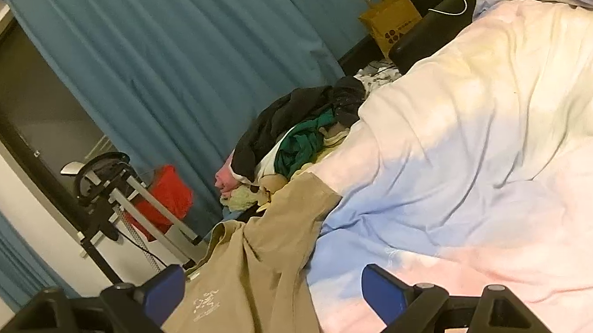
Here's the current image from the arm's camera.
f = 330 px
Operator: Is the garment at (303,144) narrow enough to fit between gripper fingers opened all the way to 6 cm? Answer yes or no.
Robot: no
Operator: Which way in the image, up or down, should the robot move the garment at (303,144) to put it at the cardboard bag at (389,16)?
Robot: up
